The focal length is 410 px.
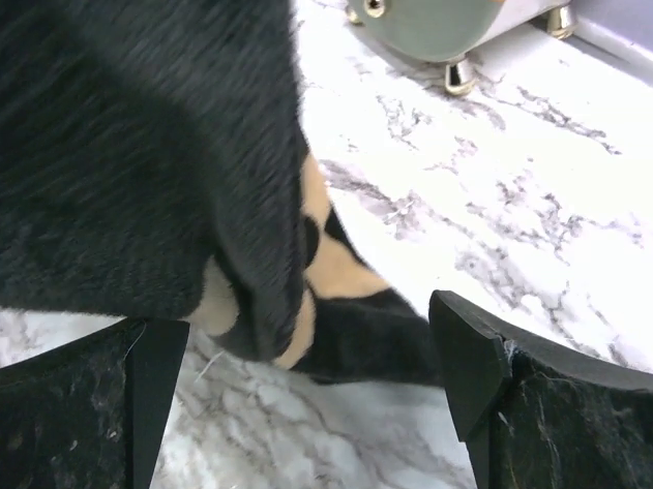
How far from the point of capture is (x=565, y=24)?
14.47 inches

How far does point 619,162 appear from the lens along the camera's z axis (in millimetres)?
293

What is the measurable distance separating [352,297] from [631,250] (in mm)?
185

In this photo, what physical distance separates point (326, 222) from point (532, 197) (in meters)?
0.16

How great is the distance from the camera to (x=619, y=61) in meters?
0.35

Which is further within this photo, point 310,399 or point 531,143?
point 531,143

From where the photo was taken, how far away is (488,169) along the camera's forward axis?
309 millimetres

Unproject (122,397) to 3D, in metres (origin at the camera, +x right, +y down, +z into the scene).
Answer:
(-0.050, 0.037, 0.098)

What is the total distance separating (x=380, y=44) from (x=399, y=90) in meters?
0.07

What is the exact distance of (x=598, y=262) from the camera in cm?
25.8

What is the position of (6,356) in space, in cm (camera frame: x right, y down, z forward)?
(-23.4, 8.2, 29.4)

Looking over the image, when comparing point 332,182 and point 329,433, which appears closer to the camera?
point 329,433

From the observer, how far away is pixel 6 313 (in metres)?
0.31

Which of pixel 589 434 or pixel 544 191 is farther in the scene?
pixel 544 191

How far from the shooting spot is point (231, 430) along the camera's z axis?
0.797 ft

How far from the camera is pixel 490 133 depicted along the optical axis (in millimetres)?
327

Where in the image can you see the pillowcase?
(357, 333)

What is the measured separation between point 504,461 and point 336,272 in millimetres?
151
